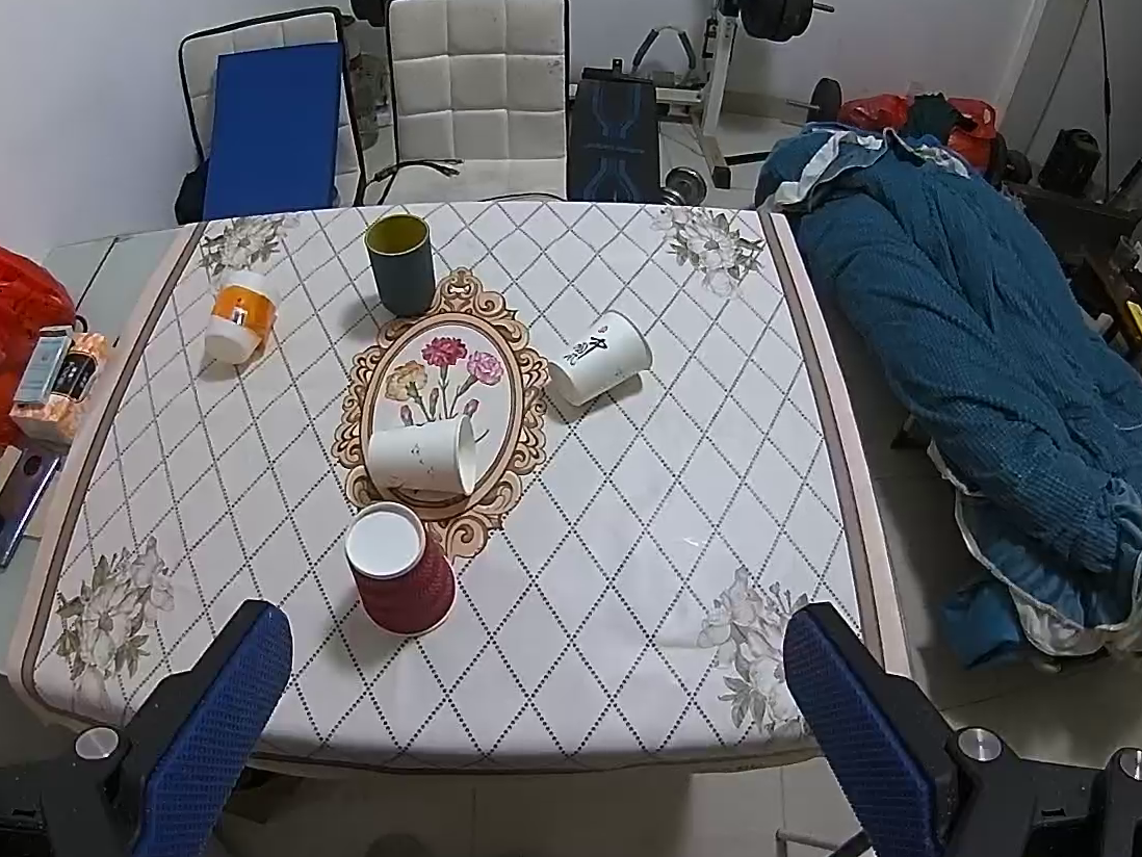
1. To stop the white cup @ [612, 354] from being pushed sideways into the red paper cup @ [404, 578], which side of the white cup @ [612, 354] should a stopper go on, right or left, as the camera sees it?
Left.
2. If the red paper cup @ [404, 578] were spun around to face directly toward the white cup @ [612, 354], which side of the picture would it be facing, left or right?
Right.
